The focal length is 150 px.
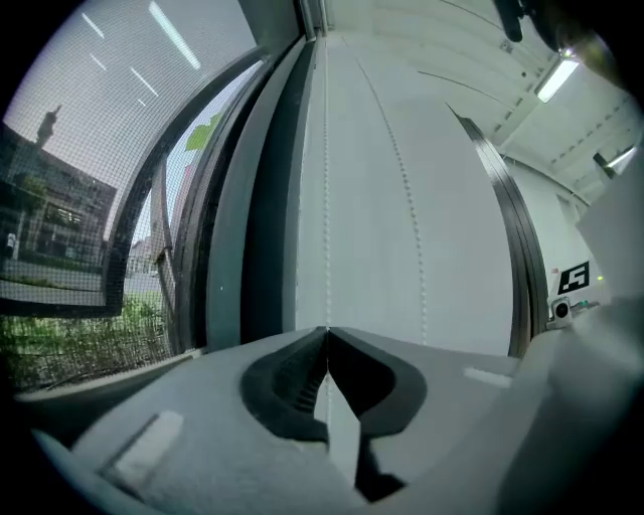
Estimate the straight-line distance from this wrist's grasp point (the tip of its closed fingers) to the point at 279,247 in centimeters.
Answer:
7.3

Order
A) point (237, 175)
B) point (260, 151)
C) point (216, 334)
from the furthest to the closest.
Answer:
point (260, 151)
point (237, 175)
point (216, 334)

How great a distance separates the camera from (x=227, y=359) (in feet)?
0.20

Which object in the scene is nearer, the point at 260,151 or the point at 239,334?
the point at 239,334

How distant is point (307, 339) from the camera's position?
0.09 metres

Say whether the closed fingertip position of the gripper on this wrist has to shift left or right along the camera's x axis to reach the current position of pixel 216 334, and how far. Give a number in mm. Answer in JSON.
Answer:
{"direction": "left", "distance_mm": 73}

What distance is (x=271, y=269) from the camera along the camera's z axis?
114 mm

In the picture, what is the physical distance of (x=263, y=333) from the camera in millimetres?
106

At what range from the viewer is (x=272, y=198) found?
123 millimetres

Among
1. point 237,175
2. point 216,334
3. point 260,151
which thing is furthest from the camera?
point 260,151

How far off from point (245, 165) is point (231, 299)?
0.333 ft

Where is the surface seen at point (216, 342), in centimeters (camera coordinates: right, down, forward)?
(-6.5, 5.3, 7.4)

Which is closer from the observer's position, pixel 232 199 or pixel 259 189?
pixel 232 199

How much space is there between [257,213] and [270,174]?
0.04 metres

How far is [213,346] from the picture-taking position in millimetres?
71

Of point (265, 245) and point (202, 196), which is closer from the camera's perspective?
point (202, 196)

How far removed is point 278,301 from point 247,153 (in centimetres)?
12.2

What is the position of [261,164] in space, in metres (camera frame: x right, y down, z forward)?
(-0.060, -0.088, 0.128)

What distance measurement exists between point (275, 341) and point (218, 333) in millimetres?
36

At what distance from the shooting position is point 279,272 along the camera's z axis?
0.11 meters

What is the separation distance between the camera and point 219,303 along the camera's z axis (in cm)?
8.1

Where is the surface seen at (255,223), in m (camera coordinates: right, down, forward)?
(-0.057, -0.026, 0.119)

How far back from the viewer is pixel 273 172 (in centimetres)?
12.7

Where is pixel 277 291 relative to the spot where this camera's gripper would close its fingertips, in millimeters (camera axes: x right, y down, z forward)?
(-43, -26, 1)

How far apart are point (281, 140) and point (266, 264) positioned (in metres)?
0.13

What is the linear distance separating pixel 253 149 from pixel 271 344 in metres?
0.15

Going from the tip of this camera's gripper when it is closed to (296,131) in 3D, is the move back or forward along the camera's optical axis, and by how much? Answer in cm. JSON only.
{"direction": "forward", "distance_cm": 2.7}
